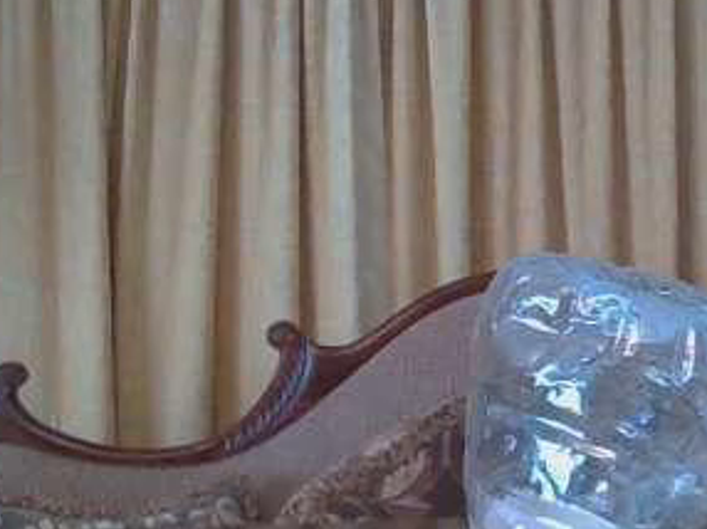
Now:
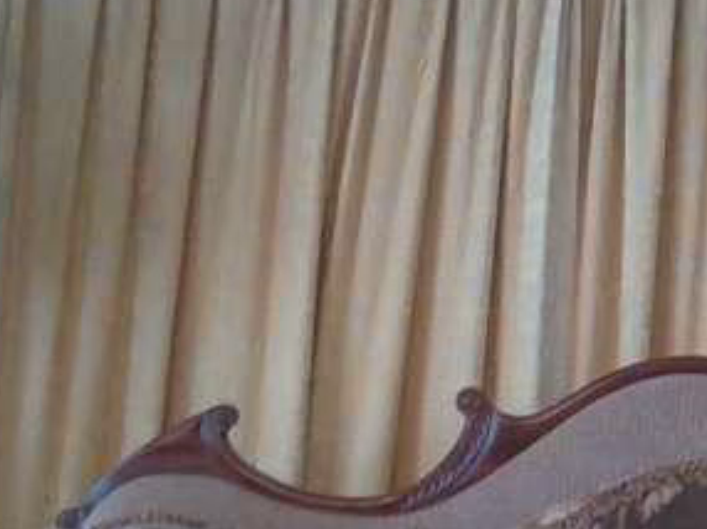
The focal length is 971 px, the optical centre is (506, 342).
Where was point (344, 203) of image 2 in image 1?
[130, 133]
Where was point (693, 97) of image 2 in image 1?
[496, 1]
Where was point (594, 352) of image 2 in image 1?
[414, 272]
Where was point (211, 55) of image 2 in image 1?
out of view
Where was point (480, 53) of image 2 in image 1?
out of view
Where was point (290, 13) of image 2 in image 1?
out of view
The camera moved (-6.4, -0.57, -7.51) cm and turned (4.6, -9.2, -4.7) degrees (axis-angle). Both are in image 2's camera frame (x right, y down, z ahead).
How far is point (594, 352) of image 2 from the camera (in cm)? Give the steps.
Same point in image 1: (414, 272)
Lens distortion: small
With the camera's turn undone = (414, 272) rotated by (-4.6, 9.2, 4.7) degrees = (573, 349)
Disparity in x = 573 - 594 = -21 px
Pixels from centre = 573 - 506 = 67 px
Depth = (focal length * move right - pixels from centre * move ahead) / disparity = (971 * (-6.4) - 67 * (-7.51)) / (-21) = (-6214.4 - (-503.17)) / (-21) = -5711.23 / (-21) = 272.0 cm
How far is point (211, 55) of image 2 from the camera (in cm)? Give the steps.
Same point in image 1: out of view, so can't triangulate
Depth by eye ≈ 274.7 cm
